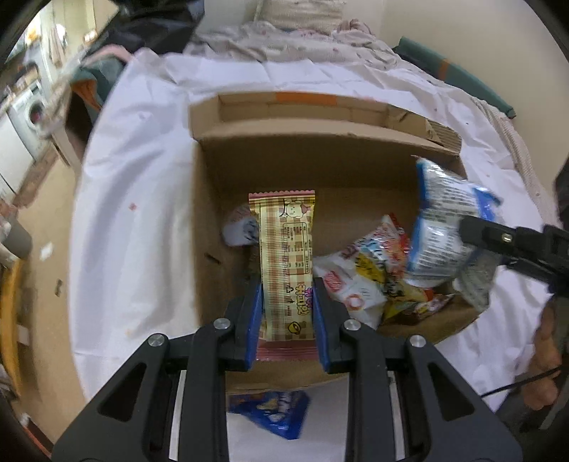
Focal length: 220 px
> Give a pixel on the creased white cloth sheet, and its distance along the optical axis in mm. Don't guess: give 'unknown' if it isn't shown.
(142, 199), 264 mm
> What is the depth value of the spot at pixel (294, 155)? Use mm. Number only.
185
> What's the camera depth reading for the checked wafer packet near (286, 263)? Use mm. Number only. Don't guess: give 'unknown' if it isn't shown.
112
> Depth check: is the spot at pixel (227, 145) in front of the spot at pixel (458, 306) from the camera's point of view?
yep
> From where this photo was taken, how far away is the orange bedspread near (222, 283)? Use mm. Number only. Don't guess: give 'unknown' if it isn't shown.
unknown
> Locate a small white packet and estimate the distance from the camera (mm). Don't guess: give 'unknown' if it isn't shown.
(238, 226), 225 mm
> Of the two, the cardboard box near (320, 164) and the spot at pixel (465, 147), which is closest to the camera? Don't guess: give 'unknown' if it isn't shown.
cardboard box near (320, 164)
